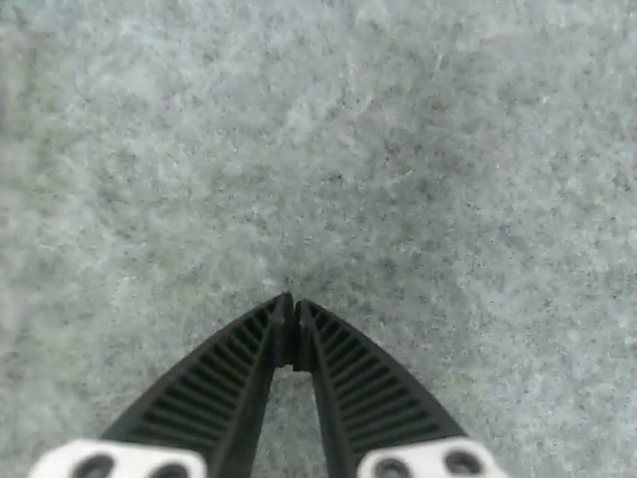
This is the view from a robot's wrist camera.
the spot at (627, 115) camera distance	172 millimetres
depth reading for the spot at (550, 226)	162 millimetres
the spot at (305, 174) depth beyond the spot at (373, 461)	77 millimetres
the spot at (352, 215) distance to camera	150 millimetres
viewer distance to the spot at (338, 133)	153 millimetres
